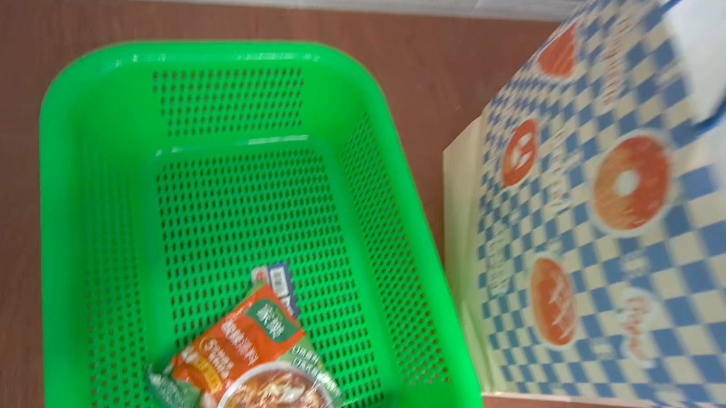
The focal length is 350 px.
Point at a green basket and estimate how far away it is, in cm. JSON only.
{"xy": [223, 158], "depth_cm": 36.4}
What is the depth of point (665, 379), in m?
0.168
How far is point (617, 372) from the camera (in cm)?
19.0
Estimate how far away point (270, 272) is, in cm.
33.8
